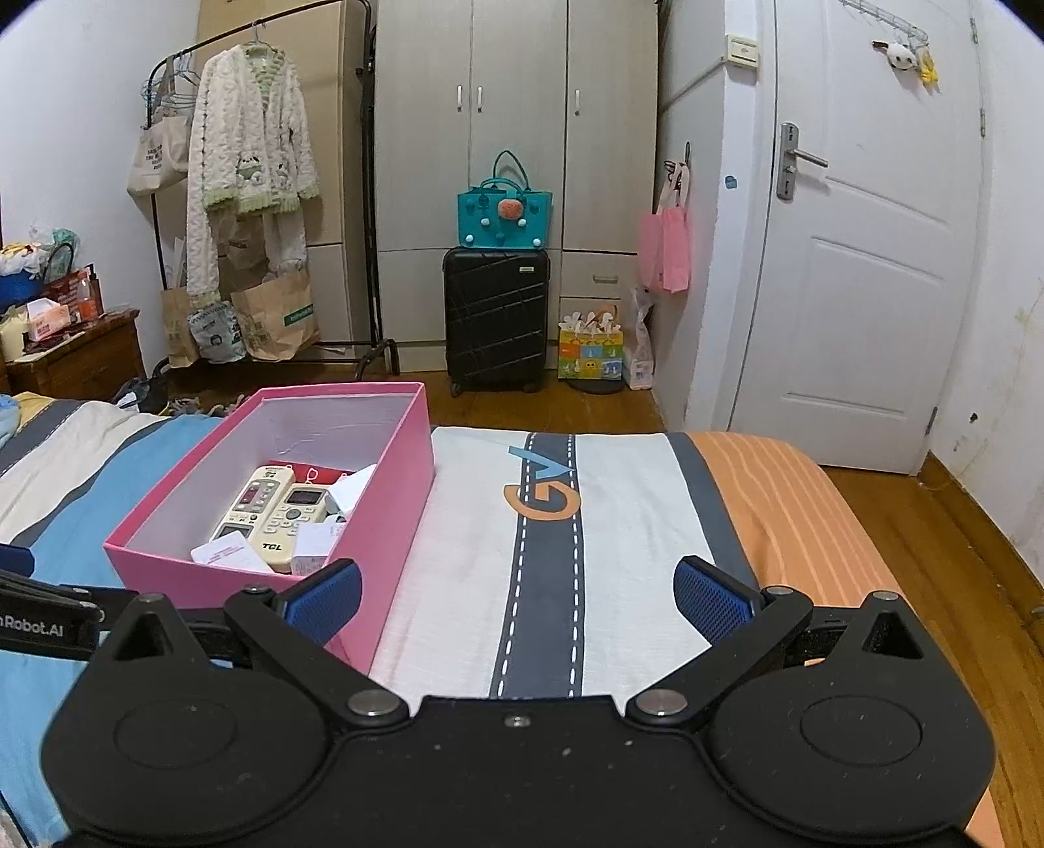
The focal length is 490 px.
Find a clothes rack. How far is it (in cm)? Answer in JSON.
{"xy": [378, 346], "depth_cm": 172.0}
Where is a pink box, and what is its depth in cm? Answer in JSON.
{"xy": [346, 425], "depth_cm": 52.5}
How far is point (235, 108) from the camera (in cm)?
105.9
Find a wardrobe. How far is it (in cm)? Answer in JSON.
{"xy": [549, 81], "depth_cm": 136.8}
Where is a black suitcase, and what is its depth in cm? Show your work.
Pixel: (494, 289)
Edge pixels: (446, 322), (546, 322)
Apparent span = 546 − 446 = 100 px
True span ≈ 35.0 cm
Depth = focal length × true span / apparent span = 490 × 35.0 / 100 = 171.5 cm
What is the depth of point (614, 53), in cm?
129.8
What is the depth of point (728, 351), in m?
1.280
